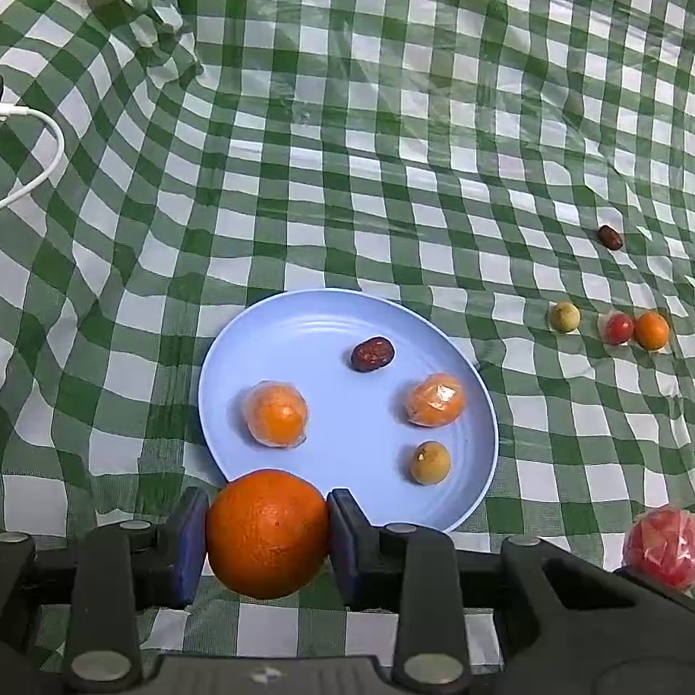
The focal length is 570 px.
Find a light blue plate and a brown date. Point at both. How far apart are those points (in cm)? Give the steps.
Light blue plate: pixel (297, 335), depth ≈ 40.0 cm
Brown date: pixel (373, 352), depth ≈ 38.7 cm
Difference across the image ≈ 5.4 cm
Depth difference = 40.0 - 38.7 = 1.3 cm
Straight-line distance = √(difference across the image² + depth difference²) = √(5.4² + 1.3²) = 5.6 cm
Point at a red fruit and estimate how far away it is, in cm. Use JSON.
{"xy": [668, 544], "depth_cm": 14.0}
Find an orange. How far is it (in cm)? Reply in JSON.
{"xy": [268, 523], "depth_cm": 13.2}
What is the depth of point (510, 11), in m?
0.520
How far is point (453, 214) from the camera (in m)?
0.531
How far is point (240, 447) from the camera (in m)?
0.337
